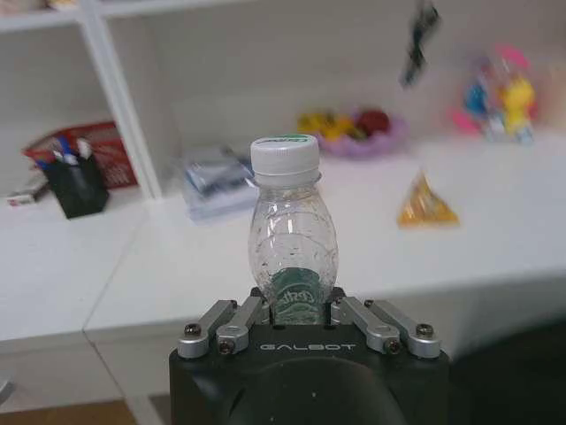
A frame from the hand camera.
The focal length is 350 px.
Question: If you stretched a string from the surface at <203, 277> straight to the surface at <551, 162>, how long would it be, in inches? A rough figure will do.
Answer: About 26in, straight-line.

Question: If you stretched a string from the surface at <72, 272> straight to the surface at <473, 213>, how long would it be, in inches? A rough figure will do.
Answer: About 24in, straight-line.

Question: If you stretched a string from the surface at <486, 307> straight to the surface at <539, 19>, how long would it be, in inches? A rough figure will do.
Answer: About 29in, straight-line.

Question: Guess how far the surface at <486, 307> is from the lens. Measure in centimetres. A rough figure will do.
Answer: Close to 44cm.

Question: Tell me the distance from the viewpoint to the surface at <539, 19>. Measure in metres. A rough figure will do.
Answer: Close to 0.77m.

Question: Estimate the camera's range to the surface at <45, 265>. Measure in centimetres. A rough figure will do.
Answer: I'd say 55cm.

